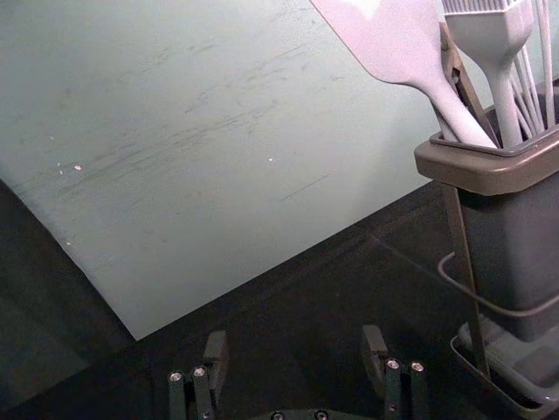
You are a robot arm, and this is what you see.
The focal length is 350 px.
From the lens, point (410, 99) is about 78.7 cm away.
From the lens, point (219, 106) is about 65.8 cm away.
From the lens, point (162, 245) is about 70.5 cm away.
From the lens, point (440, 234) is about 45.9 cm away.
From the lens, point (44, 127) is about 57.6 cm away.
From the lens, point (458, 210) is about 24.5 cm away.
